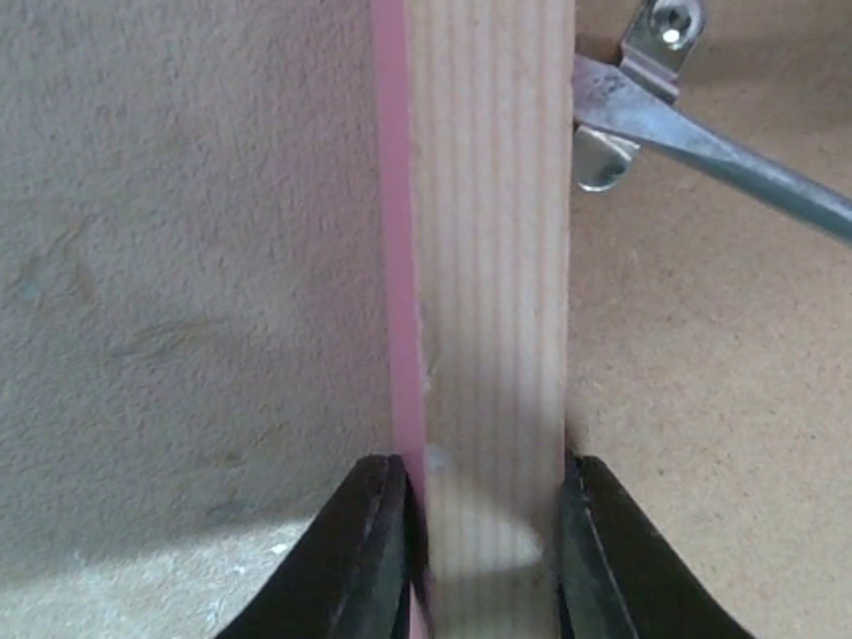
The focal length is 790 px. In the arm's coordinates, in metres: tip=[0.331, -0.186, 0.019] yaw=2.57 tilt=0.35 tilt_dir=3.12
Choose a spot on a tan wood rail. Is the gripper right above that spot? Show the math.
Tan wood rail: at (491, 141)
Going straight down, the gripper lands at: (483, 501)
Gap right in the picture ≈ -0.003 m
Gap up in the picture ≈ 0.047 m
Picture right, in the arm's axes = (cos(yaw), sin(yaw)) = (cos(2.57), sin(2.57)) = (-0.841, 0.541)
Picture up, in the arm's axes = (-sin(yaw), cos(yaw)) = (-0.541, -0.841)
Move = gap right × picture right + gap up × picture up = -0.003 × (-0.841, 0.541) + 0.047 × (-0.541, -0.841) = (-0.023, -0.041) m
New position = tip + move = (0.331, -0.186) + (-0.023, -0.041) = (0.308, -0.227) m
Length of the move = √((-0.023)² + (-0.041)²) = 0.047 m
Lined up (within 0.02 m)? 0.047 ≥ 0.02, so no
